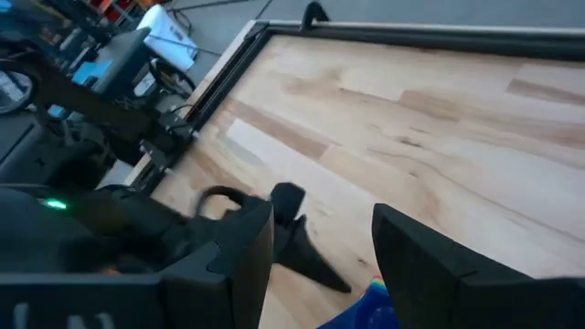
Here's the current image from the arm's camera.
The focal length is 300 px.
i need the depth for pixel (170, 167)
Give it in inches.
Pixel (170, 167) sits about 27.7 in away.
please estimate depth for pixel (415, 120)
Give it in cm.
About 38.8 cm.
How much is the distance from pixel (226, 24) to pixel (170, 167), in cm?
343.1 cm
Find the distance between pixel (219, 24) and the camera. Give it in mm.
I'd say 3729 mm.
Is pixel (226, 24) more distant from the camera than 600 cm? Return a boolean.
false
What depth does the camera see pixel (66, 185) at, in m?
Pixel (66, 185) sits about 0.207 m away.
